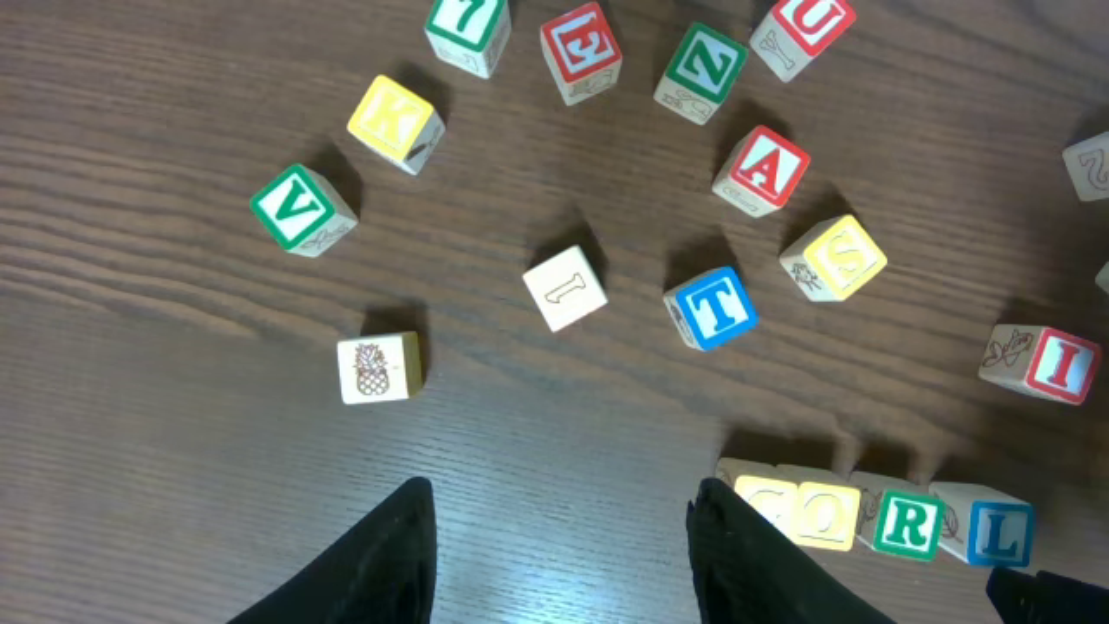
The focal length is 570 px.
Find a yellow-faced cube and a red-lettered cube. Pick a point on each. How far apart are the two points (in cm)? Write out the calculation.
Yellow-faced cube: at (834, 260), depth: about 25.9 cm
Red-lettered cube: at (768, 162), depth: about 25.9 cm
Offset across the image: about 5.5 cm
Depth offset = 25.9 - 25.9 = 0.0 cm
Total distance = sqrt(offset across the image^2 + depth offset^2) = sqrt(5.5^2 + 0.0^2) = 5.5 cm
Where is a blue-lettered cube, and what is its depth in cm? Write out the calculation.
Position in the image: (711, 305)
Edges: (695, 277), (727, 341)
Span in pixels = sqrt((727 - 695)^2 + (341 - 277)^2) = 72 px
Physical span: about 3.3 cm
Depth = focal length * physical span / span in pixels = 570 * 3.3 / 72 = 26.1 cm
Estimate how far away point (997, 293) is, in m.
0.291
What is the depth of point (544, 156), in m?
0.287
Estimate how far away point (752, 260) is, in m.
0.289
